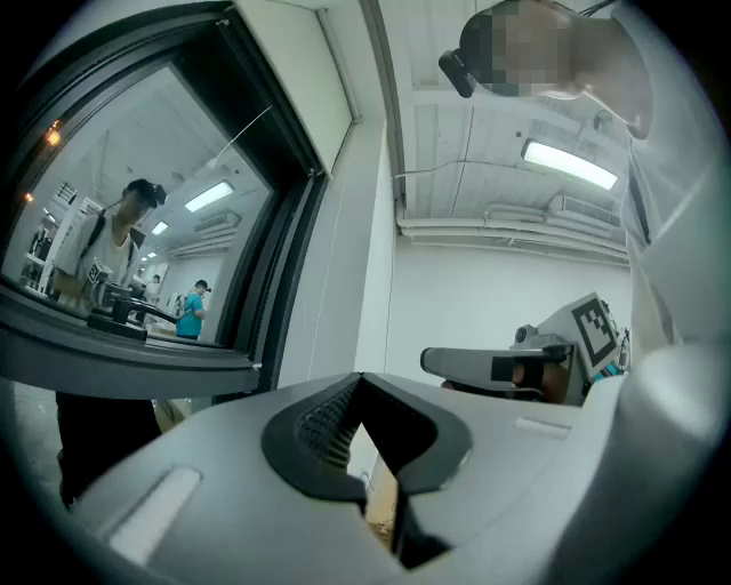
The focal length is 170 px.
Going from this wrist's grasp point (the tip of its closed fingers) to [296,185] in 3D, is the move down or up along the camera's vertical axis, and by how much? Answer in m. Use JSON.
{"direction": "up", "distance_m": 0.474}

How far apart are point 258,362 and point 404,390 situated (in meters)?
0.490

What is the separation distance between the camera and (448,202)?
1.886 metres

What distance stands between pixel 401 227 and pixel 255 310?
1925 mm

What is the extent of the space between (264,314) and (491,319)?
7.509ft

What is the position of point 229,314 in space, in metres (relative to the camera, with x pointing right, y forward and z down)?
(-0.435, 0.470, 0.078)

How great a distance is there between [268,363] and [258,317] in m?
0.142

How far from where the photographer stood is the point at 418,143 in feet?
4.149

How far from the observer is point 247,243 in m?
0.559

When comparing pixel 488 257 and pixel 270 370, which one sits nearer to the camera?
pixel 270 370

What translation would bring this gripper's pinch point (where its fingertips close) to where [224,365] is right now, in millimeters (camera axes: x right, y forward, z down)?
(-340, 215, 125)

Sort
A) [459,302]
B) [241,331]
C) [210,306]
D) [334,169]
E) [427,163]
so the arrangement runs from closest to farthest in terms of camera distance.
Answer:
[241,331], [210,306], [334,169], [427,163], [459,302]

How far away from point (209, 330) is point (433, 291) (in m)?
2.127

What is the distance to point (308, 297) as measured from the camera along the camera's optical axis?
0.525 metres

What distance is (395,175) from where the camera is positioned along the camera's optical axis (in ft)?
4.771

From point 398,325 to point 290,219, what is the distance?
176.5 centimetres

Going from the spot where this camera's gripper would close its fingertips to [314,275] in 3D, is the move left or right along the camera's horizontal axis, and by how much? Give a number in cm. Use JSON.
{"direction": "left", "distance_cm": 16.8}

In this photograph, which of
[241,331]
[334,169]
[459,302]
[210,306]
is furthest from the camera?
[459,302]

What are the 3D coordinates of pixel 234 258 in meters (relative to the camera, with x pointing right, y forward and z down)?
(-0.541, 0.618, -0.134)

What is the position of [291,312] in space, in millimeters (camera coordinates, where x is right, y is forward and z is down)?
(-228, 518, 69)

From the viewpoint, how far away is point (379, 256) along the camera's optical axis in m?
0.725

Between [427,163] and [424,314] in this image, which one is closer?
[427,163]

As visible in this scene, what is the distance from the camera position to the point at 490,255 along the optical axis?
2.009 m

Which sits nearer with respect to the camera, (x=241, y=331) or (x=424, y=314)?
(x=241, y=331)

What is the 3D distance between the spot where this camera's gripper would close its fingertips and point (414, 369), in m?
2.015

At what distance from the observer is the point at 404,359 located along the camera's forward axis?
6.227 ft

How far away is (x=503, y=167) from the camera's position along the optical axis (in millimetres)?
1227
